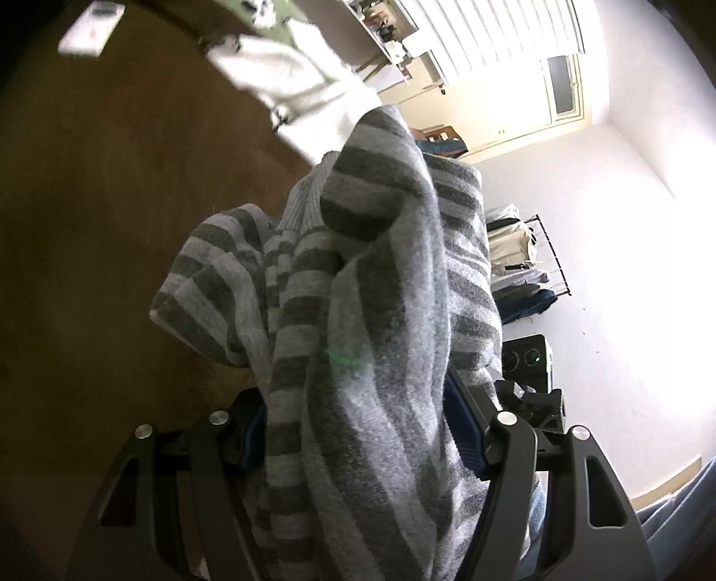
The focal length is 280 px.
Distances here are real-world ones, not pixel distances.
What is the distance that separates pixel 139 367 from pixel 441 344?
20.5cm

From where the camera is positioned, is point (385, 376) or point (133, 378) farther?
point (133, 378)

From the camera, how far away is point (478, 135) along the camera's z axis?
1.978 meters

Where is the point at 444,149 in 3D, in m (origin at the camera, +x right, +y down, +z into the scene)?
(0.626, -1.084, 1.753)

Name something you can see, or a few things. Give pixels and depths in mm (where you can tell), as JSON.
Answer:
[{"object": "white remote", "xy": [90, 27]}, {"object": "grey striped sweater", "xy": [358, 291], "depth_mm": 76}, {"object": "clothes rack", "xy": [528, 264], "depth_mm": 1491}, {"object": "white garment", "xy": [291, 85], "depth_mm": 389}]

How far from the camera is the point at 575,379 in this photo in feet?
4.286

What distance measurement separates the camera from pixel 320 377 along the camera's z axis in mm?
71

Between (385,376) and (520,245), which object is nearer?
(385,376)

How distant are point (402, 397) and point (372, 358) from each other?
0.048 ft

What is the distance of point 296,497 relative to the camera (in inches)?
2.55

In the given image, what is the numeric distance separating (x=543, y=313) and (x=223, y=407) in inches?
76.54

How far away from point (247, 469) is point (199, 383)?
0.164m

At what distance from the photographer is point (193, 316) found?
98 mm

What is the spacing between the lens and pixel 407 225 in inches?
3.06

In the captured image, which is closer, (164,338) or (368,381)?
(368,381)

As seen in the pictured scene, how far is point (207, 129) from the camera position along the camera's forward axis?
269 millimetres

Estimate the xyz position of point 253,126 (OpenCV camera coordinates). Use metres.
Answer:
(-0.171, -0.274, 0.356)

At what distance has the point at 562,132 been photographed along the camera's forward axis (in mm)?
1752
